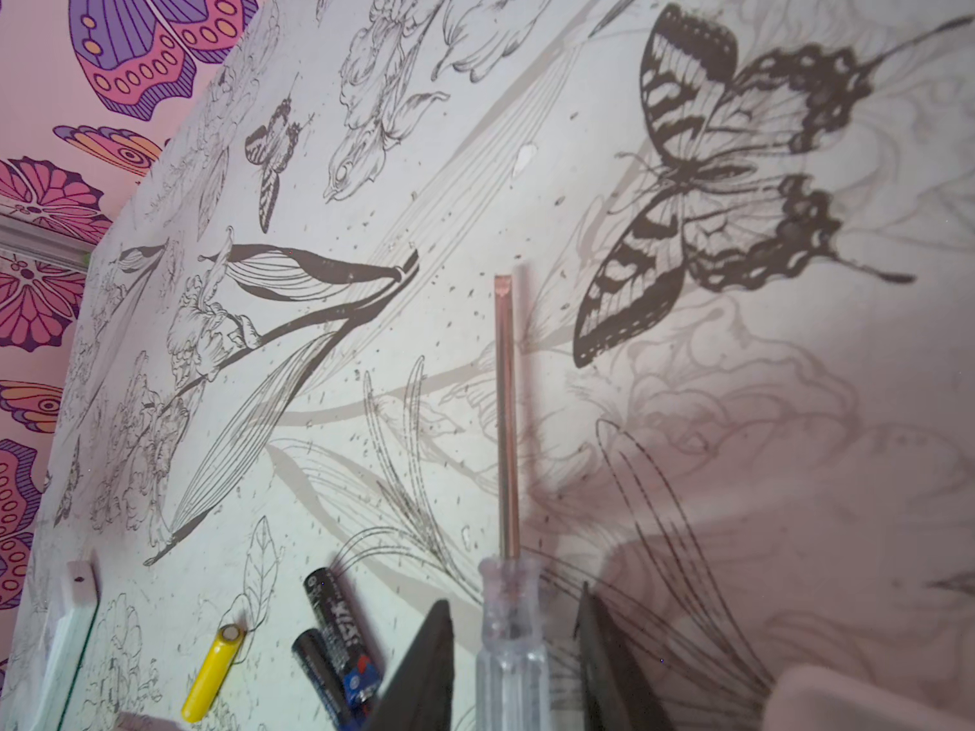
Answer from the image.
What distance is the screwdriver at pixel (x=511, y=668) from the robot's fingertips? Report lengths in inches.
0.3 inches
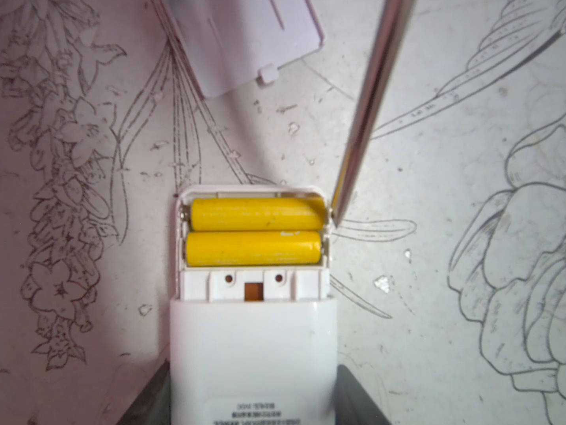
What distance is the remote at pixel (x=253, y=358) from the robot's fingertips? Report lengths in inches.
0.8 inches
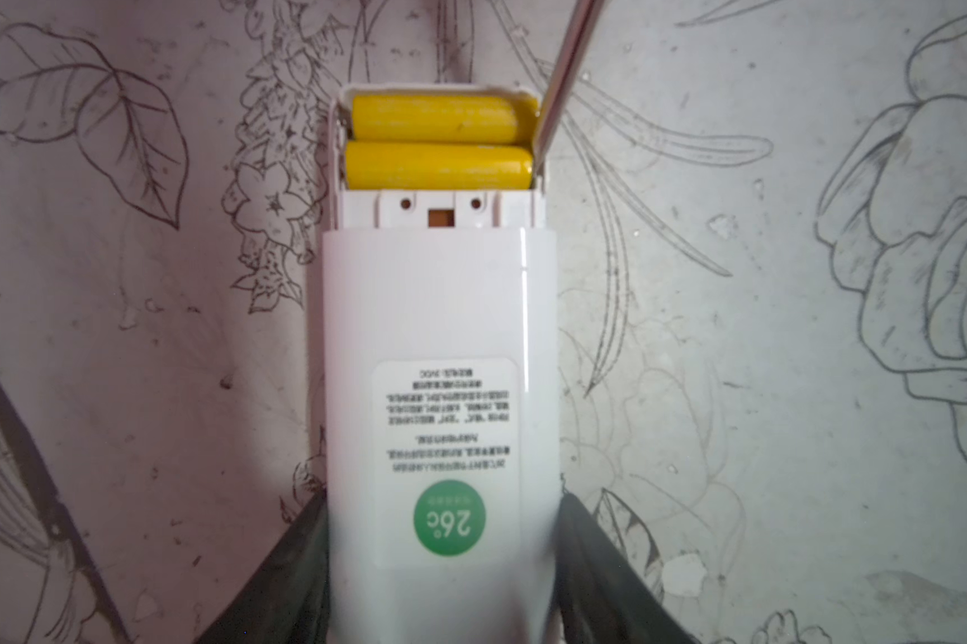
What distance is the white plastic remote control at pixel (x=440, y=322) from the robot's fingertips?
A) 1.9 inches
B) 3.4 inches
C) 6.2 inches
A
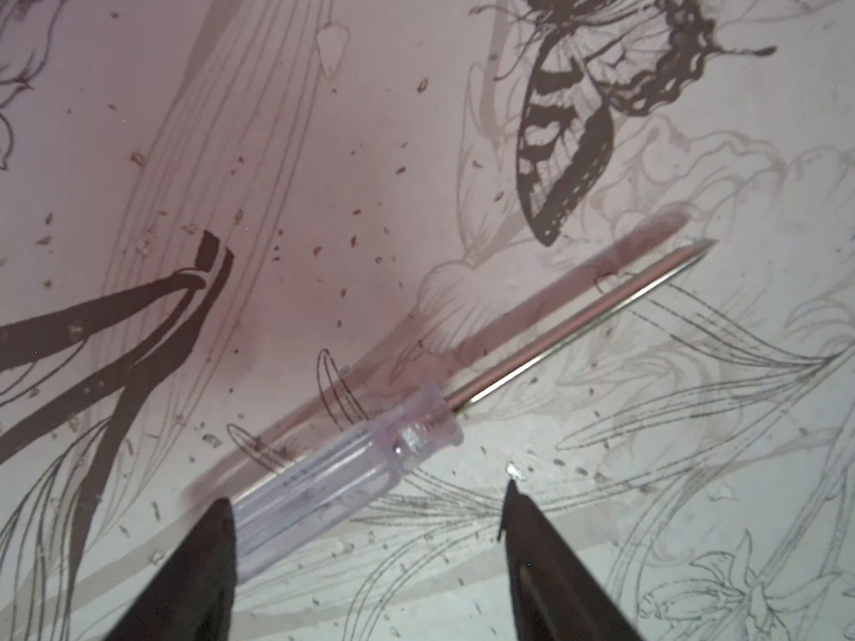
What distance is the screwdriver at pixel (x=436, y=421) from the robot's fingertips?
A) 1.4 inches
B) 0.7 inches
A
